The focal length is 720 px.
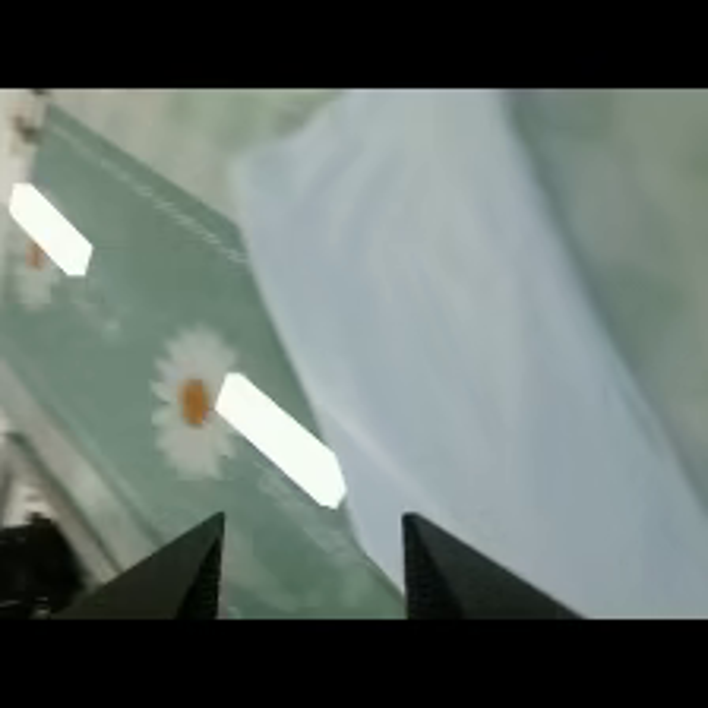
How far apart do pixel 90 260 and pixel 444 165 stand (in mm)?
349

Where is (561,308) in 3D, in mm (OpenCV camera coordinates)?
(114, -38, 327)

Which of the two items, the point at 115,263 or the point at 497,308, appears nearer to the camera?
the point at 497,308

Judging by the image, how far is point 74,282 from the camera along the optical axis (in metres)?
0.626

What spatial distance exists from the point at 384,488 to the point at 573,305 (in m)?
0.152

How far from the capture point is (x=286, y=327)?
1.480 feet

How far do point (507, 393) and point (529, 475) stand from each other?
0.136ft

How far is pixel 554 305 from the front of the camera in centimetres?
32.9

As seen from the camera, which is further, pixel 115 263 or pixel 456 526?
pixel 115 263

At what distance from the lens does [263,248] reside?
0.452 m

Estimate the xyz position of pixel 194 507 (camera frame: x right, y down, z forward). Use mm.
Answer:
(-87, 87, 555)

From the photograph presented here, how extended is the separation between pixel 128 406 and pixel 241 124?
255 mm

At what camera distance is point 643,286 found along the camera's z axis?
0.987ft

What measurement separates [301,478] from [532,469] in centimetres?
16.1

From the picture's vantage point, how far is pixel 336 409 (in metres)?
0.433

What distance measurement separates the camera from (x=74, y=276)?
62.4cm

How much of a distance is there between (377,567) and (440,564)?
280 millimetres

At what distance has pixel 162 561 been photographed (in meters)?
0.158

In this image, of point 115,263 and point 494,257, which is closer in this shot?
point 494,257

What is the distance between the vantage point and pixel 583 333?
322 millimetres

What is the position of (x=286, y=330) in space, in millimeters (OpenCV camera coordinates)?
(-13, -39, 452)
